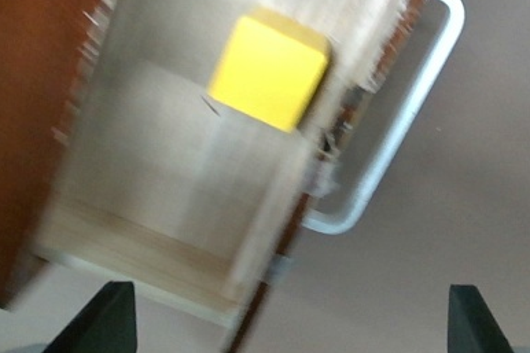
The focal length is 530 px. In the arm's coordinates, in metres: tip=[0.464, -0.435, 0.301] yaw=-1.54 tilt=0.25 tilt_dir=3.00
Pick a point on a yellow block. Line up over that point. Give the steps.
Yellow block: pixel (273, 61)
Going straight down, the gripper lands at: (318, 136)
Gap right in the image ~ -0.023 m
Gap up in the image ~ 0.041 m
Image right, in the arm's axes = (cos(yaw), sin(yaw)) = (cos(-1.54), sin(-1.54)) = (0.031, -1.000)
Image up, in the arm's axes = (-sin(yaw), cos(yaw)) = (1.000, 0.031)
Move = gap right * image right + gap up * image up = -0.023 * (0.031, -1.000) + 0.041 * (1.000, 0.031) = (0.040, 0.024) m
New position = tip + move = (0.464, -0.435) + (0.040, 0.024) = (0.504, -0.411) m
Distance to move = sqrt(0.040**2 + 0.024**2) = 0.047 m
Lined up already (within 0.02 m)? 0.047 >= 0.02, so no
